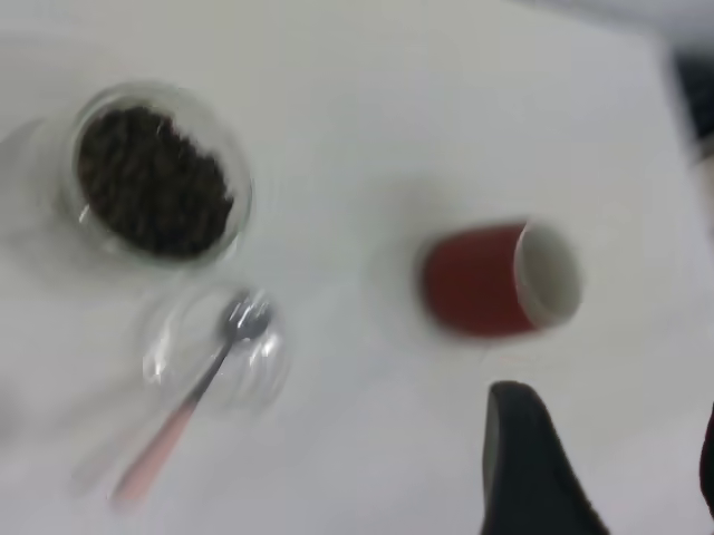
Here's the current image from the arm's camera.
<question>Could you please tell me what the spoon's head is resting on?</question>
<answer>A round, clear glass-like piece</answer>
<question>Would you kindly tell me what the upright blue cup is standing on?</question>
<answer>The cup is red and lying on its side, on a white surface.</answer>
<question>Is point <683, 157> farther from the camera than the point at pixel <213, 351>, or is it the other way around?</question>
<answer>point <683, 157></answer>
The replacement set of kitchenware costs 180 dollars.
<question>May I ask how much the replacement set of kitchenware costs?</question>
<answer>The replacement set costs 180 dollars.</answer>
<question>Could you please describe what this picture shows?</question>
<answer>A slightly blurry view of a white surface holding a clear container of dark brown bits, a spoon on a round clear piece, and a red cup tipped on its side, with a black gripper finger at the bottom edge.</answer>
